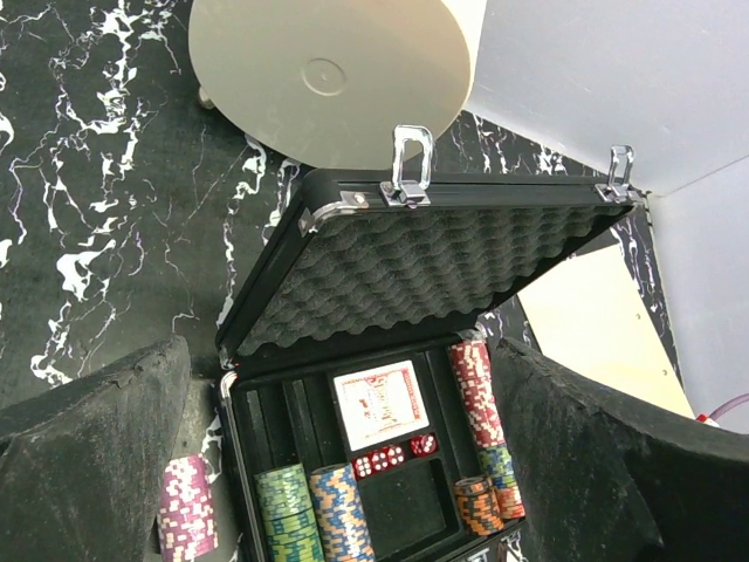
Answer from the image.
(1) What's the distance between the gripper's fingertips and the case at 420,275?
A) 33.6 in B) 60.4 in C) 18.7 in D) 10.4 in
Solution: D
